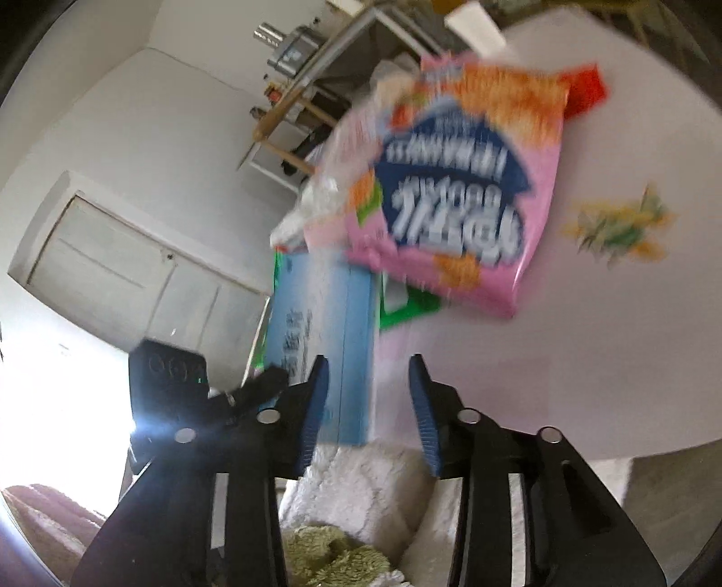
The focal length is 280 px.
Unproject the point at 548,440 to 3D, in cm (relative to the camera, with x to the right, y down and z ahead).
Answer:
(5.7, 4.4, 6.5)

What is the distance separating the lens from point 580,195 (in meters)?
0.098

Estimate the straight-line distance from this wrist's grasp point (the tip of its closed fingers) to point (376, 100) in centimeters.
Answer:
19.8

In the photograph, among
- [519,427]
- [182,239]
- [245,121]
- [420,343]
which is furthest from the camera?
[245,121]

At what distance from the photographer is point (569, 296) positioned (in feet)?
0.307

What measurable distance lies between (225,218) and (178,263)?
20.02 inches

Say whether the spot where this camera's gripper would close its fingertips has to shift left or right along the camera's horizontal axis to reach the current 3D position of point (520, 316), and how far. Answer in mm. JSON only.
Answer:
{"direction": "right", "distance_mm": 65}

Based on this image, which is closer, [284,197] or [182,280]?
[182,280]

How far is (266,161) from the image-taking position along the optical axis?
2.032m

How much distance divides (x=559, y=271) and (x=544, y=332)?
0.028 meters

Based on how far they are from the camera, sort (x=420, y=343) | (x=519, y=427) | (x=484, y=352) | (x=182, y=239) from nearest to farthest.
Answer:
(x=519, y=427)
(x=484, y=352)
(x=420, y=343)
(x=182, y=239)

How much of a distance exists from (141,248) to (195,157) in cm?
85.7

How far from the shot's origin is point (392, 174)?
134 mm

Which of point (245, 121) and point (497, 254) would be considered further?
point (245, 121)

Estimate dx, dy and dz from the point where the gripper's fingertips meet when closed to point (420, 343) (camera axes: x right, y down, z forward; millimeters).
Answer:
(26, -13, 13)

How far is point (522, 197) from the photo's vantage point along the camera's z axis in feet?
0.331

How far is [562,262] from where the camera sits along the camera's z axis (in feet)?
0.328

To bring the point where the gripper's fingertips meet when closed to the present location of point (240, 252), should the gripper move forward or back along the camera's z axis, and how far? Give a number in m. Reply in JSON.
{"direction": "forward", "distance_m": 1.844}

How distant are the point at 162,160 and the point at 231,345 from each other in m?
1.631

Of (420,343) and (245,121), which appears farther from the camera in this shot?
(245,121)

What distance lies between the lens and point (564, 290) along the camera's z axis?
96mm

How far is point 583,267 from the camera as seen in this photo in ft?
0.299

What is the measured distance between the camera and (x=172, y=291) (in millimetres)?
1705

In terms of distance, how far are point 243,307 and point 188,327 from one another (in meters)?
0.486

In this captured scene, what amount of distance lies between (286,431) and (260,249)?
2209mm

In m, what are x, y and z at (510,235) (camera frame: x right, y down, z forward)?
(0.059, -0.026, 0.102)

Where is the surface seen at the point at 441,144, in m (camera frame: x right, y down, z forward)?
(0.037, -0.078, 0.122)
